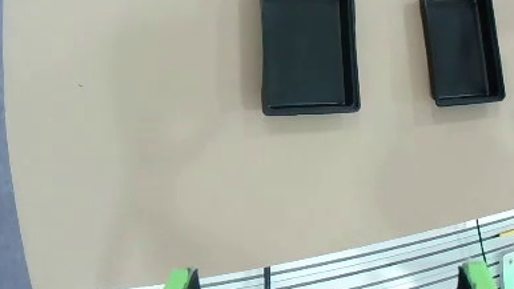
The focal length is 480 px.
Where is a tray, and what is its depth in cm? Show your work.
Pixel: (306, 12)
Opposite edges: (264, 46), (354, 44)
Apparent size = √((354 − 264)² + (46 − 44)²) = 90 px
True size ≈ 12.7 cm
Distance from the camera = focal length × true size ÷ apparent size = 480 × 12.7 ÷ 90 = 67.7 cm
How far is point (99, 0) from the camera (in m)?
0.577
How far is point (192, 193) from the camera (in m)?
0.616
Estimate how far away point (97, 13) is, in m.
0.577
